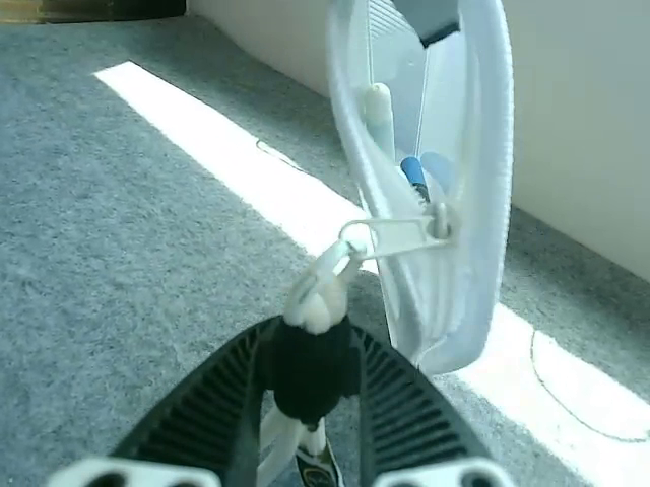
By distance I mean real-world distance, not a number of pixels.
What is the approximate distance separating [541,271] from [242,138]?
299 mm

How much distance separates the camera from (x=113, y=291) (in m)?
0.27

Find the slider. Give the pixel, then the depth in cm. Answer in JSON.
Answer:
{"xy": [396, 238], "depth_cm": 12.4}

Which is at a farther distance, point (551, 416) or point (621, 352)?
point (621, 352)

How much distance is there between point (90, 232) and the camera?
30.5 cm

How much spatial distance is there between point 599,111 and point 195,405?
1.367 feet

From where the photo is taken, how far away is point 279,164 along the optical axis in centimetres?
42.2

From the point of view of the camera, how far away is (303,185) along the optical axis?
1.332ft

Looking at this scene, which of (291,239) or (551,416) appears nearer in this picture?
(551,416)

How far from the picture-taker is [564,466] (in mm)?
255

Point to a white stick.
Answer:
[378,116]

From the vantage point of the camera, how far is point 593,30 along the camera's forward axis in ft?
1.21

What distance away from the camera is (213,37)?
62.5 centimetres

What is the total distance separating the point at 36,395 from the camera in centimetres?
21.7

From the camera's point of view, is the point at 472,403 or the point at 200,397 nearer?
the point at 200,397

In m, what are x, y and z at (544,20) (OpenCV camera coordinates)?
(0.175, -0.189, 0.387)

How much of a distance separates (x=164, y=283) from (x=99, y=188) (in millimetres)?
109

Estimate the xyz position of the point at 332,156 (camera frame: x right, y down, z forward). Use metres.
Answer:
(-0.005, -0.087, 0.457)

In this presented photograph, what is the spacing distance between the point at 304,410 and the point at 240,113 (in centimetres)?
41.6
